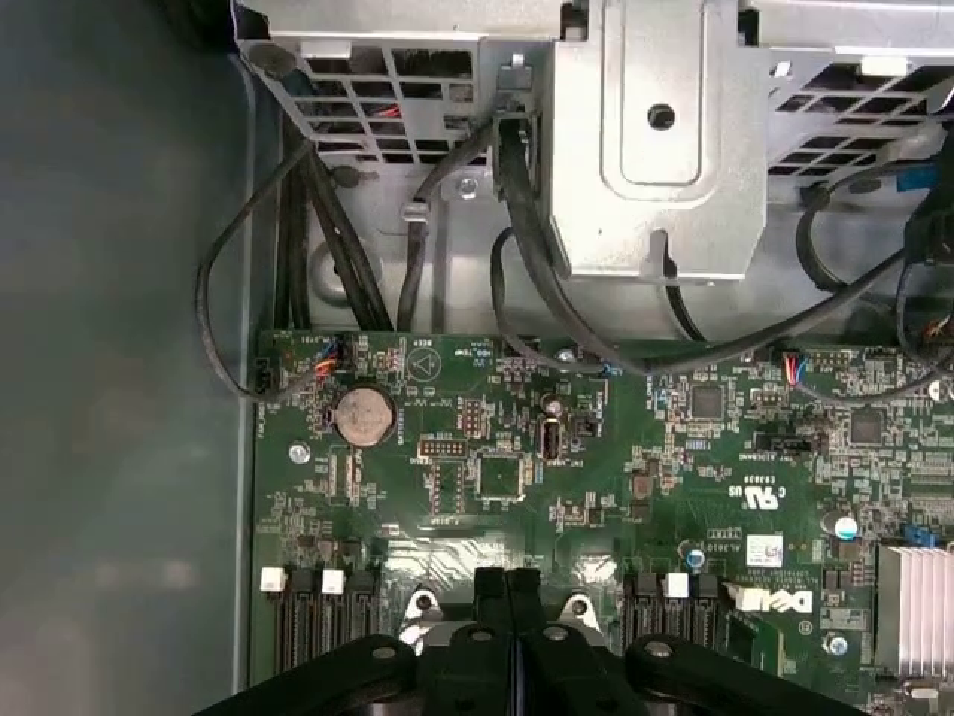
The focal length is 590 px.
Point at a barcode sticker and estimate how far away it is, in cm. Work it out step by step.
Location: (763, 548)
Endpoints: (746, 551), (783, 551)
Size in pixels = 783 − 746 = 37 px
Physical size ≈ 1.4 cm
Depth = focal length × physical size ÷ size in pixels = 590 × 1.4 ÷ 37 = 22.3 cm
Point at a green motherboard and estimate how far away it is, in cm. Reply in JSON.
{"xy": [596, 494], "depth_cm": 21.2}
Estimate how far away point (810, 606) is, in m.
0.21
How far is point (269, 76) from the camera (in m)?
0.15
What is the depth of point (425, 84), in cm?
15.6
